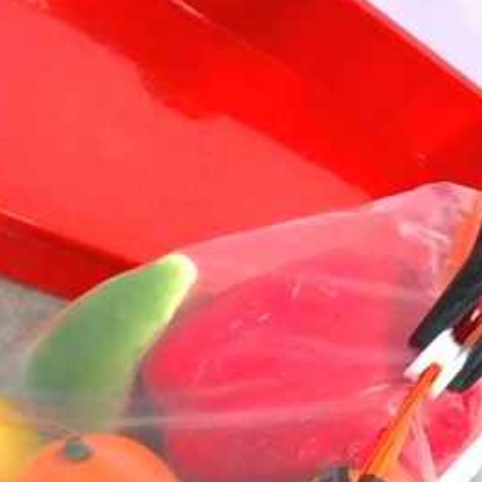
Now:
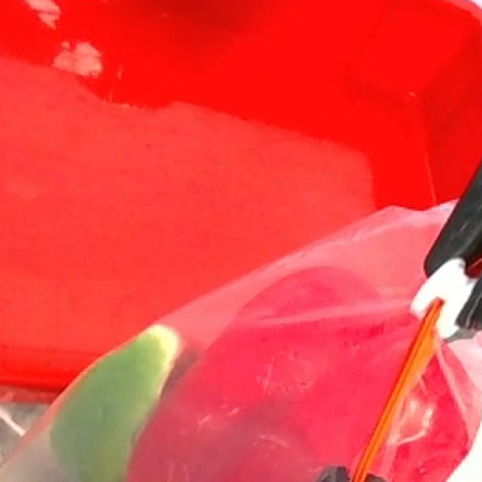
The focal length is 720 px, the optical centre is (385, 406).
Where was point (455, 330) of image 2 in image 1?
moved
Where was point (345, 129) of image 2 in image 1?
[368, 167]
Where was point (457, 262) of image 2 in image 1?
moved
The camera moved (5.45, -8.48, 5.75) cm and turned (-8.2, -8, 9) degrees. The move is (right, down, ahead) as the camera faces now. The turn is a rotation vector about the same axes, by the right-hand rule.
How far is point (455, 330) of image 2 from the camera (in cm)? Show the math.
In image 1: it moved, so can't triangulate
Estimated depth ≈ 15.5 cm
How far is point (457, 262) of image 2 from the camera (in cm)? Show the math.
In image 1: it moved, so can't triangulate
Estimated depth ≈ 14.7 cm
